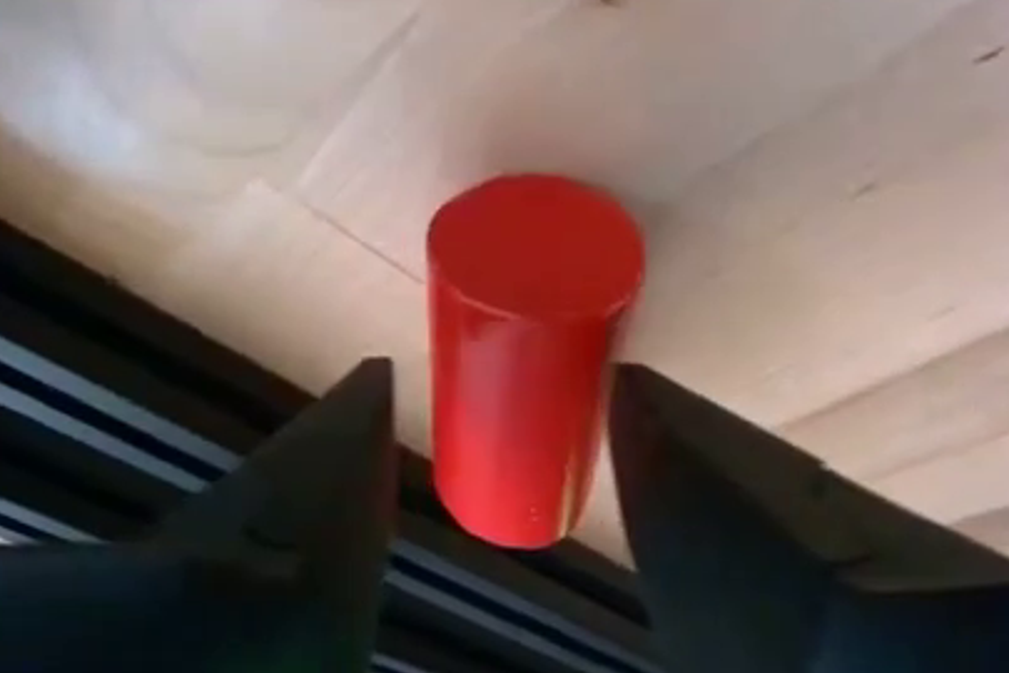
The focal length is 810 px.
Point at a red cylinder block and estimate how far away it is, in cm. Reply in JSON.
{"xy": [531, 352], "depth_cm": 10.2}
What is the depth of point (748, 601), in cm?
6.8
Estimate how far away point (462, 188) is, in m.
0.124
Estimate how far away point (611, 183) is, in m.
0.120
